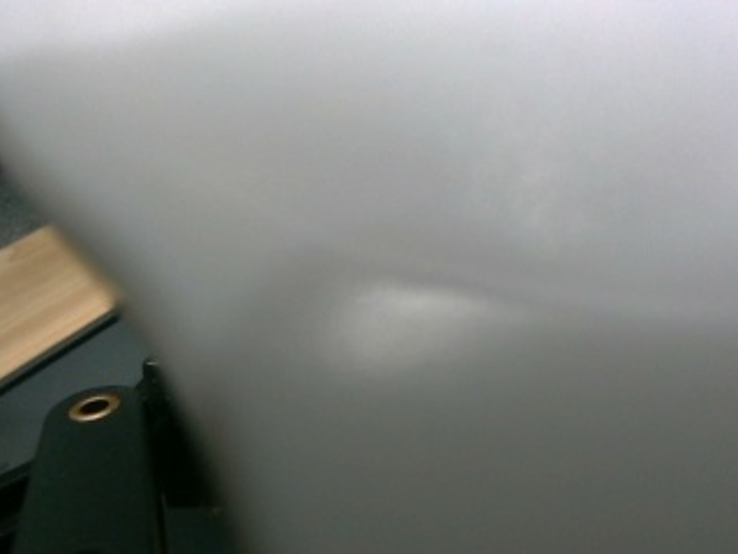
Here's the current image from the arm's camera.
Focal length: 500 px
- depth from camera for the spot at <56, 252>
Give it in metres.
= 0.389
- What distance is the spot at <114, 328> from the camera at (metres)?
= 0.348
- need distance the spot at <38, 282> to the spot at <56, 296>
Give it in metres.
= 0.021
- distance from camera to the spot at <38, 282> (metres)?
= 0.374
- what is distance of the spot at <8, 435> to the camera
Give it in metres.
= 0.303
- Work out how far the spot at <10, 388> is from the camera's viewpoint. Give it in metres.
= 0.322
- From where this photo was taken, how far away is the spot at <95, 326> (metres)?
= 0.349
